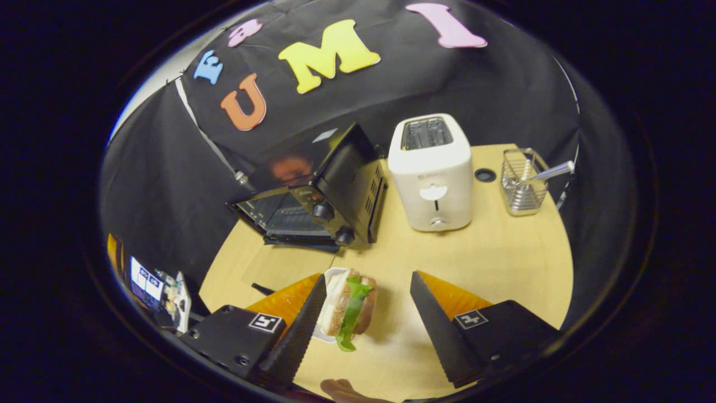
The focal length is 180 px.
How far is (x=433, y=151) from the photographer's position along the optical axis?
0.221m

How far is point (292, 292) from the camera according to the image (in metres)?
0.107

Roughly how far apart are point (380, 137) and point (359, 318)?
62.7 cm

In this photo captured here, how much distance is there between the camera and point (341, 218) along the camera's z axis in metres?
0.272

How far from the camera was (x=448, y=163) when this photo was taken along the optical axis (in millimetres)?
208

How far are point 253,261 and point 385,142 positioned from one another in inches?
26.12

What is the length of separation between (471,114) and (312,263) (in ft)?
2.260

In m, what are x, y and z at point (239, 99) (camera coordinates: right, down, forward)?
(-0.552, -0.551, 0.541)

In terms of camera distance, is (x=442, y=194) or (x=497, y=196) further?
(x=497, y=196)

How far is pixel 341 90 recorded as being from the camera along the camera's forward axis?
1.670 ft

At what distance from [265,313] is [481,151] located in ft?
2.240

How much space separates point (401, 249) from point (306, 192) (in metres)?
0.208

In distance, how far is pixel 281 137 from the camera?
2.204 ft

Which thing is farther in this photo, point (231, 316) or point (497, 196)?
point (497, 196)

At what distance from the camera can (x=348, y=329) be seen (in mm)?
143

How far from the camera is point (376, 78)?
450 millimetres

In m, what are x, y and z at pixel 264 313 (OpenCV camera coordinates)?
(-0.055, 0.071, 0.075)

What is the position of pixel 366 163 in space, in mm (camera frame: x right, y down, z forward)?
(13, -99, 363)

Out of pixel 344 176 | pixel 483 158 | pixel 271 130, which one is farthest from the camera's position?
pixel 271 130

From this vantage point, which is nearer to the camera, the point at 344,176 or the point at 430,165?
the point at 430,165

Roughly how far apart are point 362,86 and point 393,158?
0.446 m

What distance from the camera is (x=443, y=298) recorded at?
9.4 centimetres

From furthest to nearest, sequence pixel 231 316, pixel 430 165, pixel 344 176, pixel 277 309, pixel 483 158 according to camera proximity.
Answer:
pixel 483 158, pixel 344 176, pixel 430 165, pixel 277 309, pixel 231 316
